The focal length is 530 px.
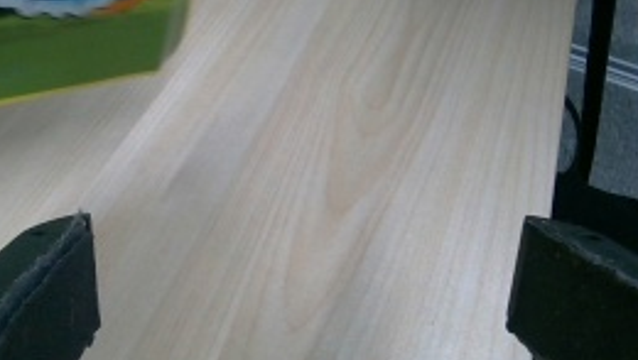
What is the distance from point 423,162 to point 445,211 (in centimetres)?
2.1

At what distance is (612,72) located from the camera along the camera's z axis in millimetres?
1310

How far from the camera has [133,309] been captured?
14.6cm

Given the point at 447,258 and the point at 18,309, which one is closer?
the point at 18,309

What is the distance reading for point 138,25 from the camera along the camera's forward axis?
0.150 metres

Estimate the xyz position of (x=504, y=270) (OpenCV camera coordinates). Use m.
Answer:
(0.059, 0.029, 0.177)

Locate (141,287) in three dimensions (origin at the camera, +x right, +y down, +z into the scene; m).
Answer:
(-0.052, 0.032, 0.150)

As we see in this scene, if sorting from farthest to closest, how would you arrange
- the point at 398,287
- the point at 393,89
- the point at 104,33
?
the point at 393,89 → the point at 398,287 → the point at 104,33

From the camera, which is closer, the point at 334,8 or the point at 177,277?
the point at 177,277

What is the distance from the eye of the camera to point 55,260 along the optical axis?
2.99 inches

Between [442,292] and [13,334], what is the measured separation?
131 mm

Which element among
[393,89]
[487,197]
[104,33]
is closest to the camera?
[104,33]

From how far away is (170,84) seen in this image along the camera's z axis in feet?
0.650

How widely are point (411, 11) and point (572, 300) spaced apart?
0.618 feet

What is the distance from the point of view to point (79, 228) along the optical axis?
8.6cm

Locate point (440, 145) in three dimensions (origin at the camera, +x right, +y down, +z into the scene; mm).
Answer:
(44, -12, 204)

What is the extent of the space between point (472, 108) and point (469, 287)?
0.078 meters

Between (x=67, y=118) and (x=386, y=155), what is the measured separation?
0.114m

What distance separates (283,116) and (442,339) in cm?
9.5

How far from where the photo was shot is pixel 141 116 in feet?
0.613

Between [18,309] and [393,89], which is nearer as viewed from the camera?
[18,309]

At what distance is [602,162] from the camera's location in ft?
3.737

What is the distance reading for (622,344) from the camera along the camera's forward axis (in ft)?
0.246
